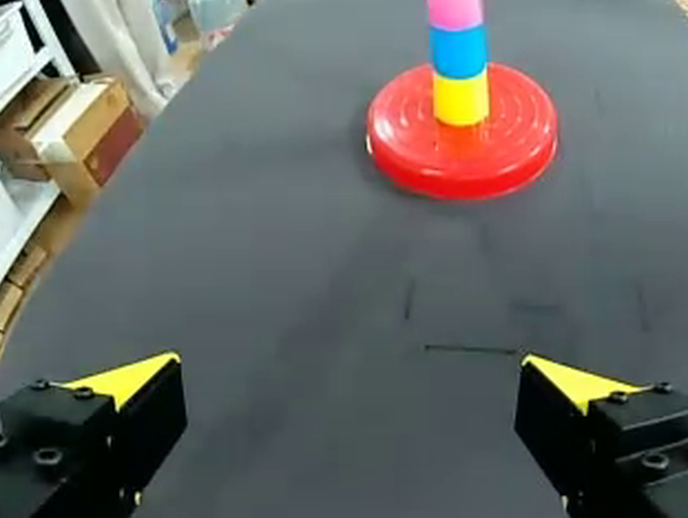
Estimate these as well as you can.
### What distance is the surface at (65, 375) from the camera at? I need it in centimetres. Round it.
Roughly 33 cm.

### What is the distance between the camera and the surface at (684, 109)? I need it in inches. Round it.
The depth is 14 in.

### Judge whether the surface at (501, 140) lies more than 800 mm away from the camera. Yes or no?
No

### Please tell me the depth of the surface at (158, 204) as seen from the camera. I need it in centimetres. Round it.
Somewhere near 43 cm.

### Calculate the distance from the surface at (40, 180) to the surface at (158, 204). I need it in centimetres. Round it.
Best guess: 141 cm.

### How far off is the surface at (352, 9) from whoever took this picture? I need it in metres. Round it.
I'd estimate 0.64 m.

